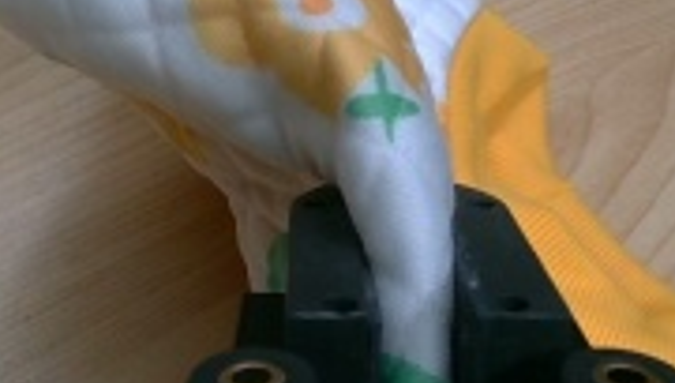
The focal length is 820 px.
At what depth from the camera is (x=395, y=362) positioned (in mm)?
85

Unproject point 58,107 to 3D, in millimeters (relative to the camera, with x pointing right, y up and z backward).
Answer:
(-71, 21, -205)

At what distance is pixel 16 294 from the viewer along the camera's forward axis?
0.18m

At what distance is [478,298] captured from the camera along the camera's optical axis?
0.08m

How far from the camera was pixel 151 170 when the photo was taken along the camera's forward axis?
203 millimetres

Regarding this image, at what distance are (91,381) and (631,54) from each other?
19.5cm

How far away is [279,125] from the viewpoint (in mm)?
97

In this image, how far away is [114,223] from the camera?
0.19 meters

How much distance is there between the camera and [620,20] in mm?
274

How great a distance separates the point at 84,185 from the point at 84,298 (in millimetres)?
29

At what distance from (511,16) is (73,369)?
0.560 ft

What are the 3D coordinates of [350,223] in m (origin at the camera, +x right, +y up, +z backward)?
(0.001, -0.004, -0.094)

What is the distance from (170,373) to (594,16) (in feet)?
0.59

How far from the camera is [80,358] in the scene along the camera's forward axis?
0.18 metres

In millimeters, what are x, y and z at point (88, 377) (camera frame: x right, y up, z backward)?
(-55, -41, -175)

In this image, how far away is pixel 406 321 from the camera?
0.09 meters
